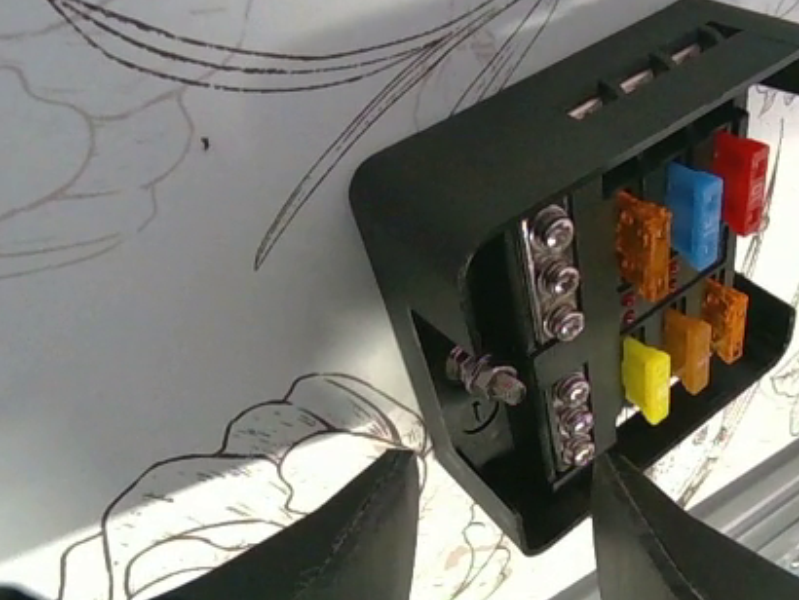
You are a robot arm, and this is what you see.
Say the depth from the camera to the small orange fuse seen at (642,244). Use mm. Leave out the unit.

132

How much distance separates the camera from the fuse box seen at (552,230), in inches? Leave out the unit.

4.7

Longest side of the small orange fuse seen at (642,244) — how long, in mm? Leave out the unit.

18

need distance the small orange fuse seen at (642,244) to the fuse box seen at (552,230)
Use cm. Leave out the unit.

2.1

